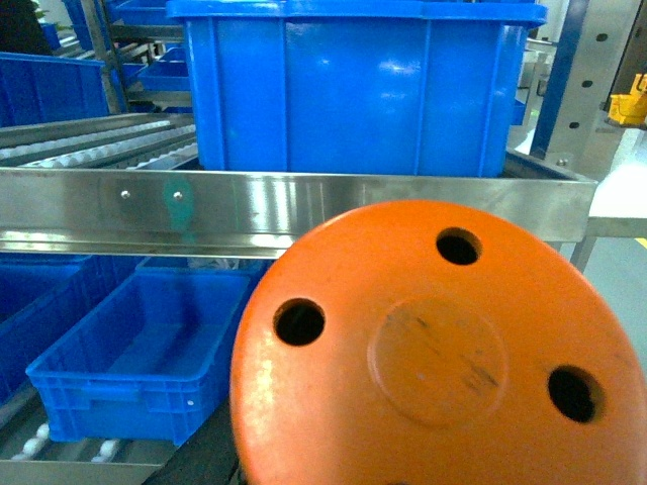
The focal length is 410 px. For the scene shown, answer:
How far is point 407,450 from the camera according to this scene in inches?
2.61

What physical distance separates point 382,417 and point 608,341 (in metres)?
0.043

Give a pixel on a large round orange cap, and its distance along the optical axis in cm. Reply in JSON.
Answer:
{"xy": [435, 365], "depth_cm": 7.2}

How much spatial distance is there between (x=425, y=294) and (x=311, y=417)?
30mm

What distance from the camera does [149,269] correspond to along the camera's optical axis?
1076mm

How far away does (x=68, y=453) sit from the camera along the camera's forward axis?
0.759 metres

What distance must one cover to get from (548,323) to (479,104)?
0.368 metres

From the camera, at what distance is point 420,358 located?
73 millimetres

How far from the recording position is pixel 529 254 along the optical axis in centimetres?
8.2

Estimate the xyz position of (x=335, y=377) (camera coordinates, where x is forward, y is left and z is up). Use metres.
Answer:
(0.072, -0.001, -0.022)

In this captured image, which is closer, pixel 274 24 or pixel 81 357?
pixel 274 24

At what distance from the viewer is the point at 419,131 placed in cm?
39.8

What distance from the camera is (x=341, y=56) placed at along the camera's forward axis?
0.377 meters

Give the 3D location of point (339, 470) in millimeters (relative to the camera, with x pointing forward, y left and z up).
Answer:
(65, -1, -35)

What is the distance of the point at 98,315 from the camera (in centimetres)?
88.1

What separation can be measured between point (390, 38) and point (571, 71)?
9.87 inches

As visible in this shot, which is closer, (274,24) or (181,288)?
(274,24)

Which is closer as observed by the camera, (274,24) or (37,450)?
(274,24)
